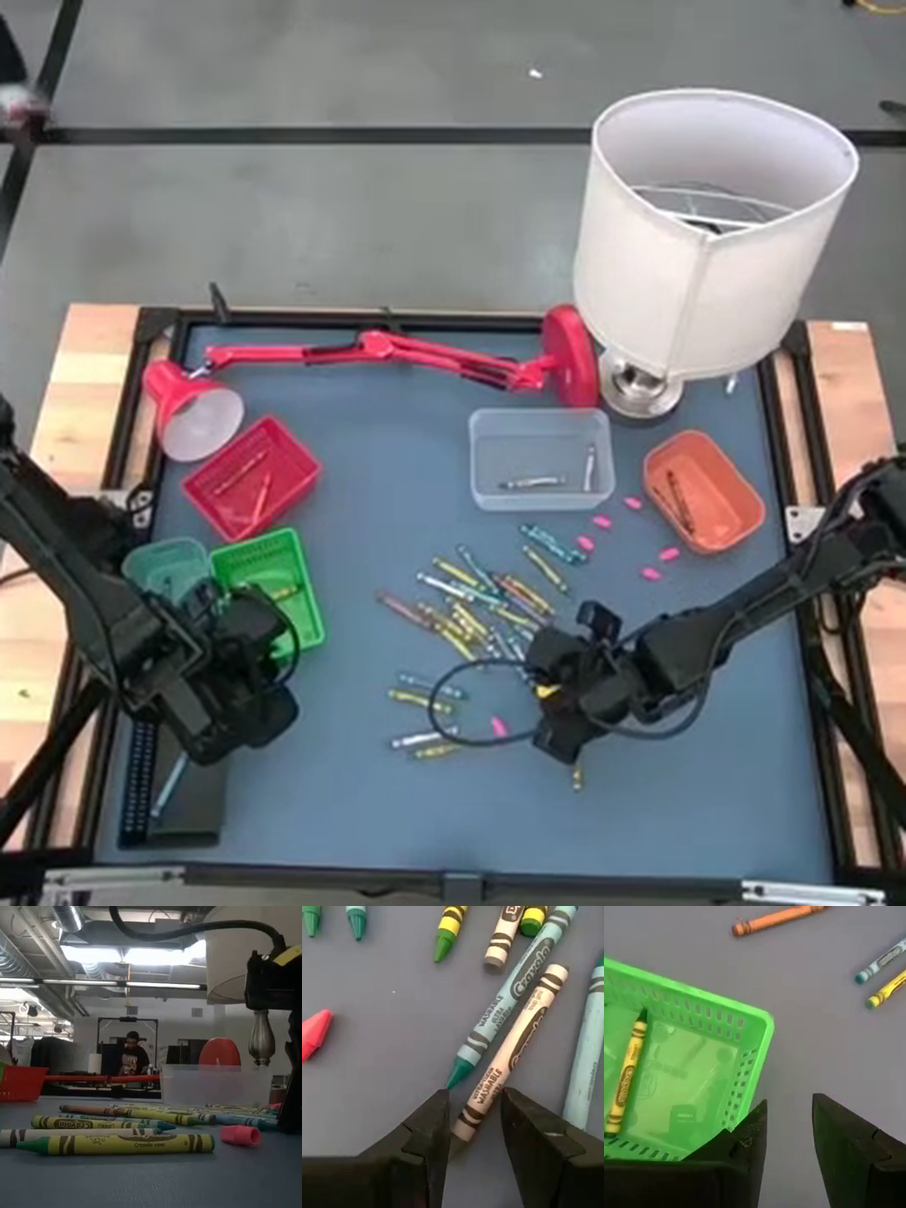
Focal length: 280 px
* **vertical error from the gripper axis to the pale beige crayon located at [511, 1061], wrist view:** Up 0.7 inches
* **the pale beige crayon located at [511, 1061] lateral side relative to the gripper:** Right
